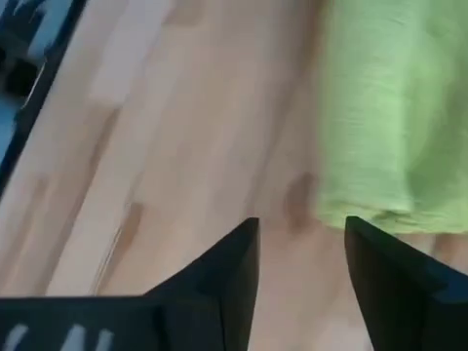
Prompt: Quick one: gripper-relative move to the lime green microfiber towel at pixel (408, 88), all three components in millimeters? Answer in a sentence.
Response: Getting the fingertips onto the lime green microfiber towel at pixel (408, 88) requires moving 50 mm to the right, 43 mm up and 52 mm forward.

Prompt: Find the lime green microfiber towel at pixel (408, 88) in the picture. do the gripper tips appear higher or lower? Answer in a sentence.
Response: In the picture, the gripper tips appear lower than the lime green microfiber towel at pixel (408, 88).

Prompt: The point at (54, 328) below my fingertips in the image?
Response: Yes.

